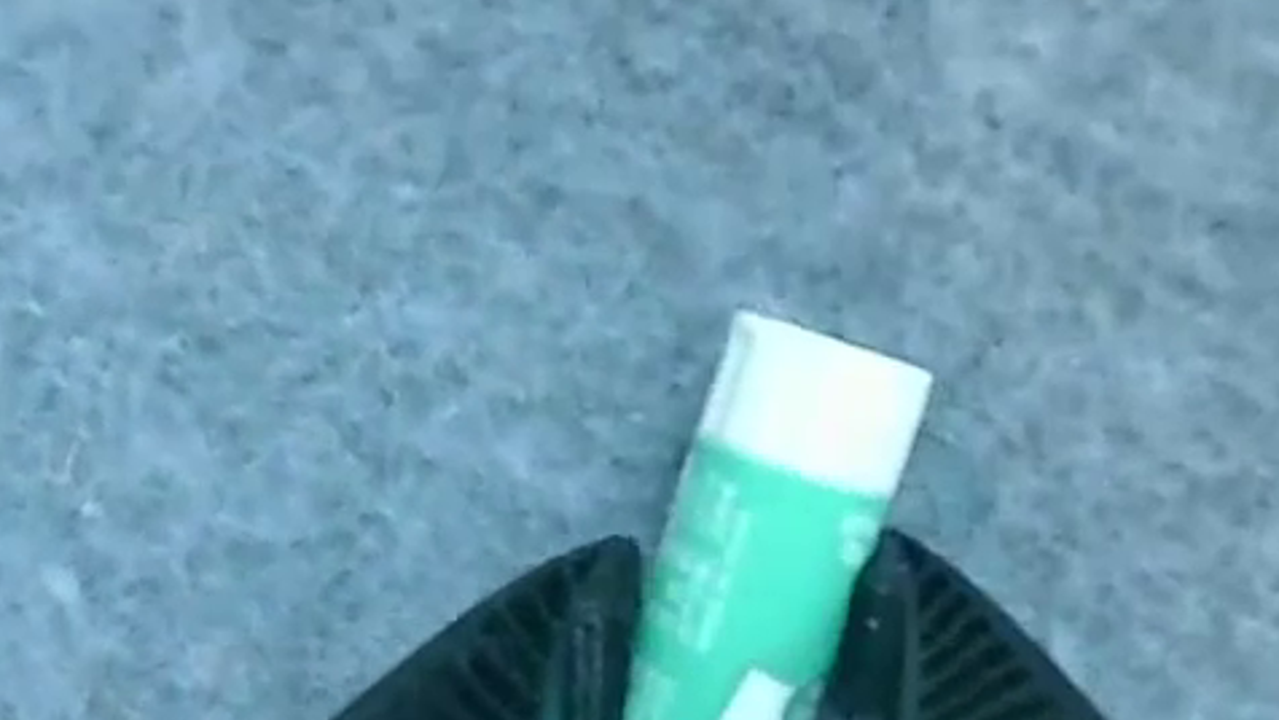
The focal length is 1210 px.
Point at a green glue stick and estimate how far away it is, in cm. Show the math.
Pixel: (783, 476)
Edge pixels: (638, 644), (817, 703)
Span in the image = √((817 - 638)² + (703 - 644)²) = 188 px
Physical span ≈ 1.8 cm
Distance = focal length × physical span / span in the image = 1210 × 1.8 / 188 = 11.6 cm
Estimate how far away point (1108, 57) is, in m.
0.119
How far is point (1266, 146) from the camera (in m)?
0.116
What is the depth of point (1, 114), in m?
0.142
